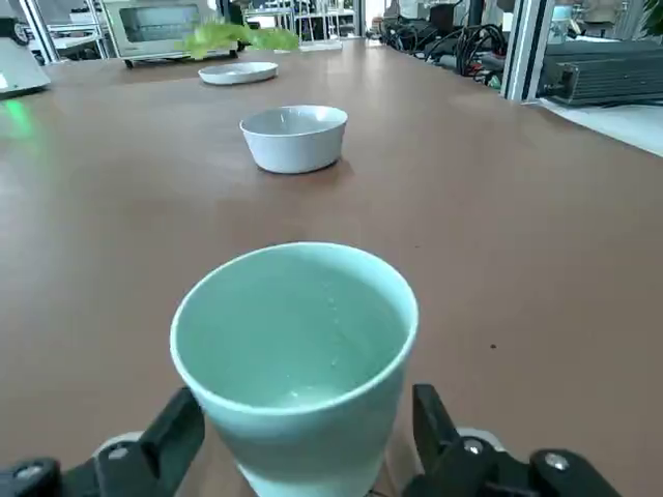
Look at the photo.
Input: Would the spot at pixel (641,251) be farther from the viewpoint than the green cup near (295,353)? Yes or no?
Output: yes
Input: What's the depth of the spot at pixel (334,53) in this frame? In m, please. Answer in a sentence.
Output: The estimated depth of the spot at pixel (334,53) from the camera is 1.222 m.
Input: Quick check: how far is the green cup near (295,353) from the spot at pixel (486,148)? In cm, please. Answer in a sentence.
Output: In the real scene, the green cup near (295,353) and the spot at pixel (486,148) are separated by 39.3 cm, point to point.
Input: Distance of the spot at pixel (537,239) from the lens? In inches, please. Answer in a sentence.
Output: From the lens, the spot at pixel (537,239) is about 11.9 in away.
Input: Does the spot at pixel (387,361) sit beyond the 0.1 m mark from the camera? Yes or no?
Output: yes
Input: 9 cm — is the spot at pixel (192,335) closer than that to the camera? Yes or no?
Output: no
